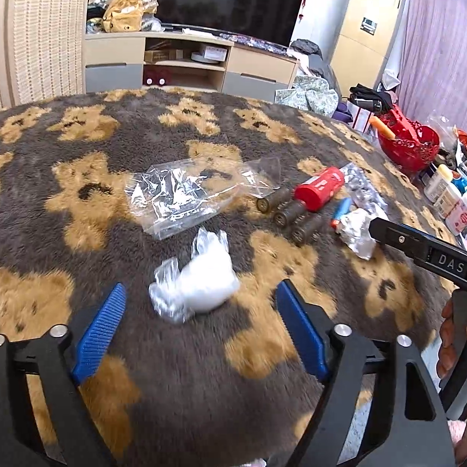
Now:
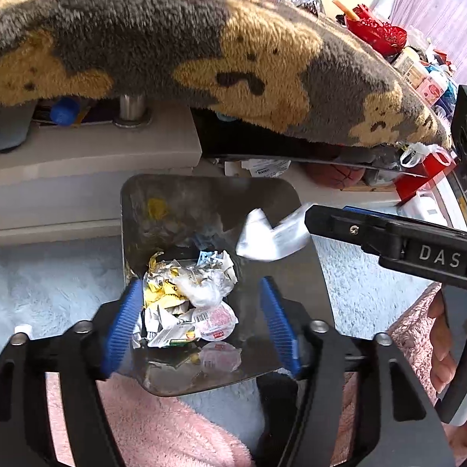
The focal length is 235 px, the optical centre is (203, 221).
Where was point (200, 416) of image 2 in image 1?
out of view
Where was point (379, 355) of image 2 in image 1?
on the gripper
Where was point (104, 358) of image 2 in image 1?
on the gripper
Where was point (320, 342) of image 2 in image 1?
on the gripper
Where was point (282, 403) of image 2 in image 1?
out of view
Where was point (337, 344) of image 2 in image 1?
on the gripper
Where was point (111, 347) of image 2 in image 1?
on the gripper
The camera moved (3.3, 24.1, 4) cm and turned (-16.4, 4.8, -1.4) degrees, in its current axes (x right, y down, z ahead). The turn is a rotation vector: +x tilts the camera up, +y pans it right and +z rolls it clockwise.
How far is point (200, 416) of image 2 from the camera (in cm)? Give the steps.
Same point in image 1: out of view, so can't triangulate
Estimated depth ≈ 26.7 cm
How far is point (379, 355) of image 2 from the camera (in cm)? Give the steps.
Same point in image 1: it moves with the camera, so can't triangulate
Estimated depth ≈ 5.3 cm
